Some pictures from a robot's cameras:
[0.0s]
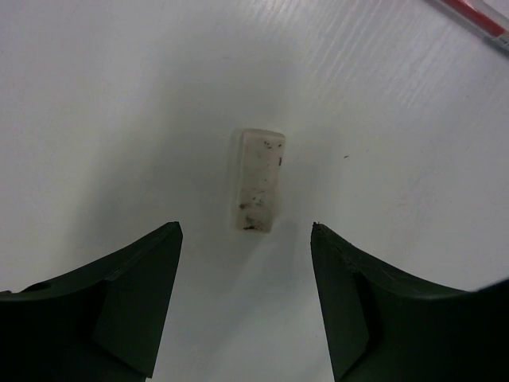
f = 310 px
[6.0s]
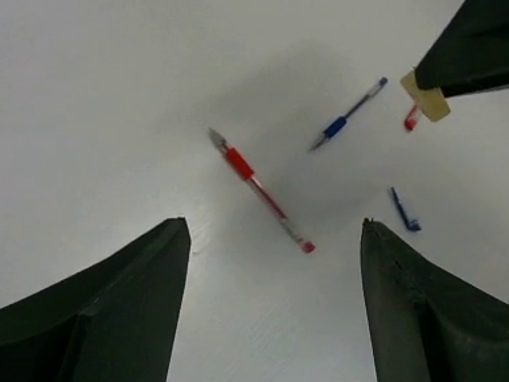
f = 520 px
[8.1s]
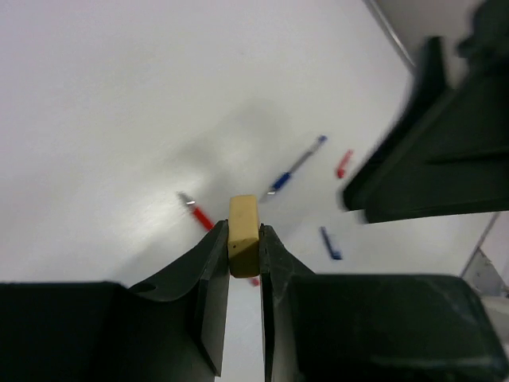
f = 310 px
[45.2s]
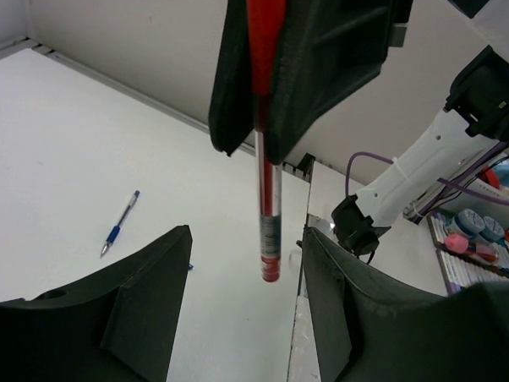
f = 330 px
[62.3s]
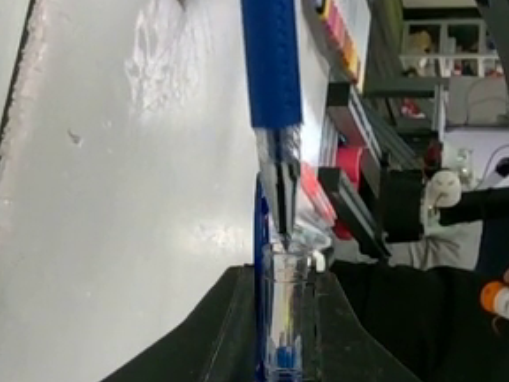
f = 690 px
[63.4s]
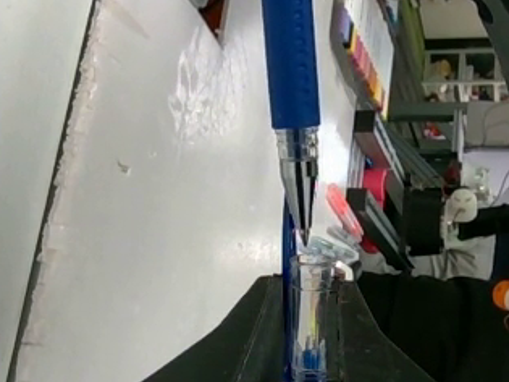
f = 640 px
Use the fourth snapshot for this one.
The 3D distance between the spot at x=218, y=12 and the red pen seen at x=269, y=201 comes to sixty-nine centimetres.
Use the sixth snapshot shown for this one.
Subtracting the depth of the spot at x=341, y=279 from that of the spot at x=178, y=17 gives twenty-six centimetres.
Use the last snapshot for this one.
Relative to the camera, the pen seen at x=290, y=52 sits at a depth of thirteen centimetres.
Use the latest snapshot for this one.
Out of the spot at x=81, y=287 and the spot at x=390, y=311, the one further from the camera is the spot at x=390, y=311.
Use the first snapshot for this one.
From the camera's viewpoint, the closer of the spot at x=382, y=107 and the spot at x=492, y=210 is the spot at x=382, y=107.
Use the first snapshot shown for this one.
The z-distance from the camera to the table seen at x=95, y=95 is fifteen centimetres.
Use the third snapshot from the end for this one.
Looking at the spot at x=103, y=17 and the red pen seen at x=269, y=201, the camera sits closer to the red pen seen at x=269, y=201.
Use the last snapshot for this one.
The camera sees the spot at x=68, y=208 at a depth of thirty-one centimetres.
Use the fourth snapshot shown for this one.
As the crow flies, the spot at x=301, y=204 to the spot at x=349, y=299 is sixty-seven centimetres.
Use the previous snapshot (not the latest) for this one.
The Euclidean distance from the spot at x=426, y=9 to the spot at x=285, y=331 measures four hundred sixty-nine centimetres.
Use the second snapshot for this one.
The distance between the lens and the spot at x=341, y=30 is fifty-six centimetres.
